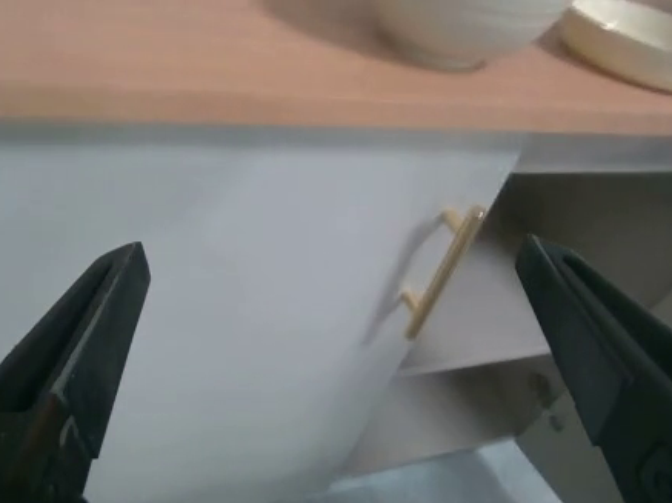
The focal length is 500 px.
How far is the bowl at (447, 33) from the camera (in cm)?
29.9
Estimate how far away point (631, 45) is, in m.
0.35
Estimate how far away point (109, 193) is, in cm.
28.7
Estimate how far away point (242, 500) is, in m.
0.74
